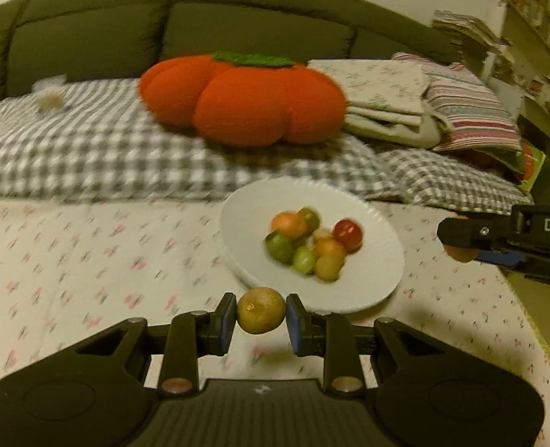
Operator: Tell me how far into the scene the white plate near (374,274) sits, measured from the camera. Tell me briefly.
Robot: The white plate near (374,274) sits 297 mm from the camera.
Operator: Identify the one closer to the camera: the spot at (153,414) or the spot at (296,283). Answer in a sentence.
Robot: In the comparison between the spot at (153,414) and the spot at (296,283), the closer to the camera is the spot at (153,414).
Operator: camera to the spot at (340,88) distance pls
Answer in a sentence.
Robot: From the viewpoint of this photo, the spot at (340,88) is 484 mm away.
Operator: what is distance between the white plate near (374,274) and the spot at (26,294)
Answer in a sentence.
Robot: The distance from the white plate near (374,274) to the spot at (26,294) is 376 mm.
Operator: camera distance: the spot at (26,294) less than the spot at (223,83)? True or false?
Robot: True
